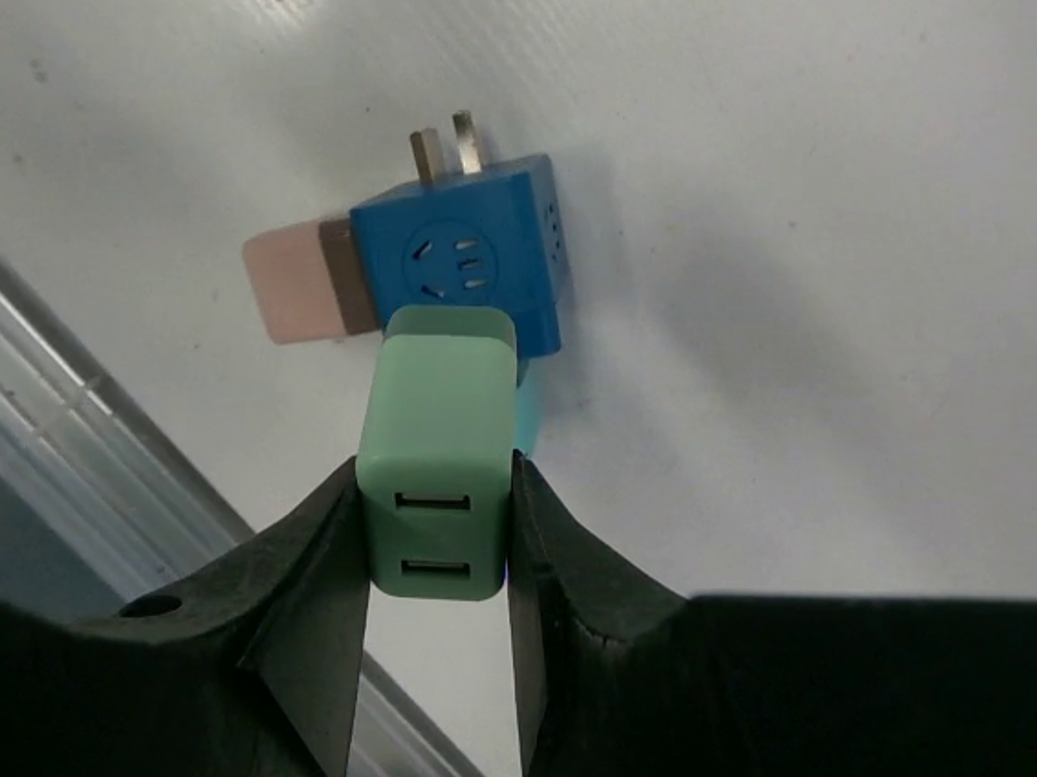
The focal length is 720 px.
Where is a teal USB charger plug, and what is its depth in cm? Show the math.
Position in the image: (440, 418)
Edge pixels: (359, 445), (512, 457)
Size in the image = √((512 − 359)² + (457 − 445)²) = 153 px
True size ≈ 2.5 cm
Distance = focal length × true size / size in the image = 720 × 2.5 / 153 = 11.8 cm
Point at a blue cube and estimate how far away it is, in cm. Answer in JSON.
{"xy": [460, 240], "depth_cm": 22.3}
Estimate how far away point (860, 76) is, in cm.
23.3
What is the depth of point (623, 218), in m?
0.267
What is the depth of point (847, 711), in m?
0.031
